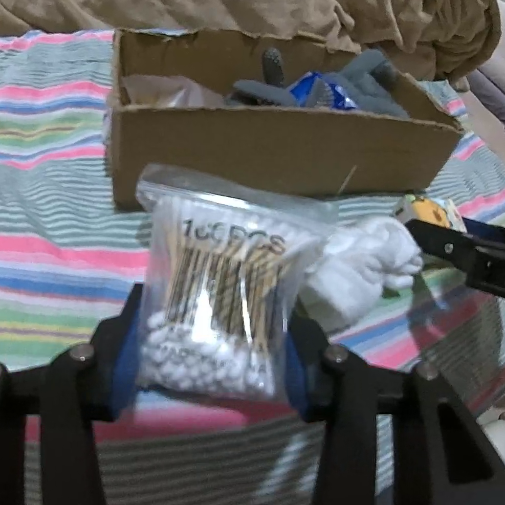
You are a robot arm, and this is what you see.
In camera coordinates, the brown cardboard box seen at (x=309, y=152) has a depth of 6in.
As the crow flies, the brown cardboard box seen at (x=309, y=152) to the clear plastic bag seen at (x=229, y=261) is 3in.
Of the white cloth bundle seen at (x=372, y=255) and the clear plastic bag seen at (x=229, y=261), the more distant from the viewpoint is the white cloth bundle.
